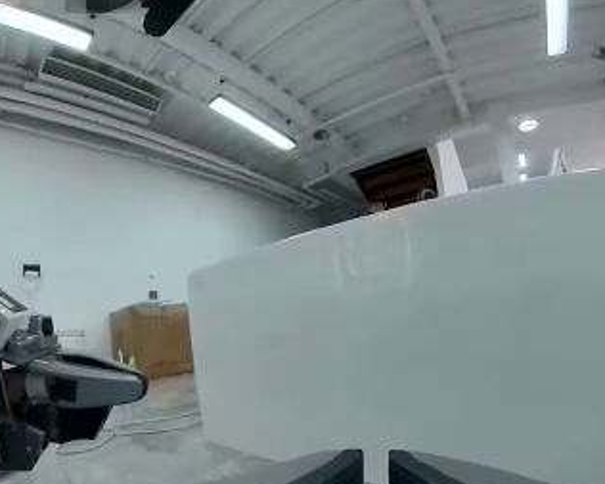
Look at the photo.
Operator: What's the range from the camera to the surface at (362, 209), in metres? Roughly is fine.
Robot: 6.0
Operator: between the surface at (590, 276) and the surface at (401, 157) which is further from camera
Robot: surface at (401, 157)
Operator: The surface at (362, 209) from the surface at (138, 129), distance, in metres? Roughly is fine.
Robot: 4.2
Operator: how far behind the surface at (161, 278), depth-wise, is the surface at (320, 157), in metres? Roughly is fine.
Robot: 1.1
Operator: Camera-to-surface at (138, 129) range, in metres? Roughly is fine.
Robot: 3.2
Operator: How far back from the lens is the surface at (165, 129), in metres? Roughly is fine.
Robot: 3.7
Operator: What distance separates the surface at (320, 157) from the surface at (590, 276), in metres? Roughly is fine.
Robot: 4.5
